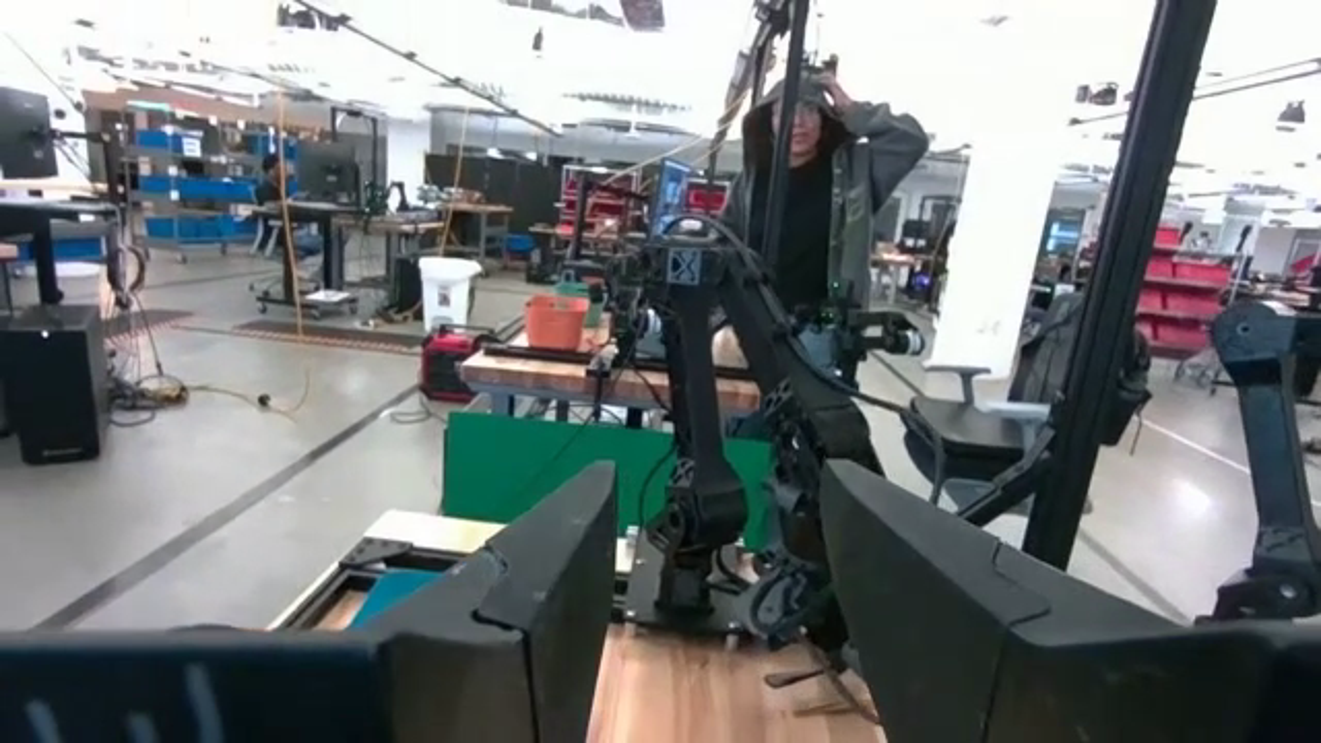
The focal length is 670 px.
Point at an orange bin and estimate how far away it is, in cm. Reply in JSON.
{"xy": [552, 312], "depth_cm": 200.2}
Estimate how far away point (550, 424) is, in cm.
173.3
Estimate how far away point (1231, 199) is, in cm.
474.3
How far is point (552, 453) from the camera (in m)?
1.75
